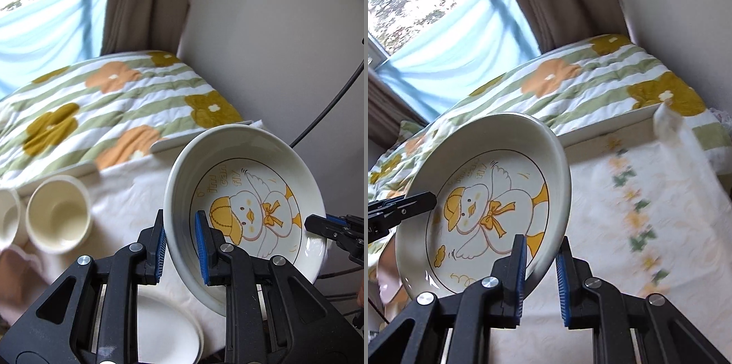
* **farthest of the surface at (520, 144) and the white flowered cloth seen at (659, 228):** the white flowered cloth seen at (659, 228)
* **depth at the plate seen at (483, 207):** 7 in
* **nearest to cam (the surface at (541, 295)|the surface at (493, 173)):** the surface at (493, 173)
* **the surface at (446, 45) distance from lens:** 42 in
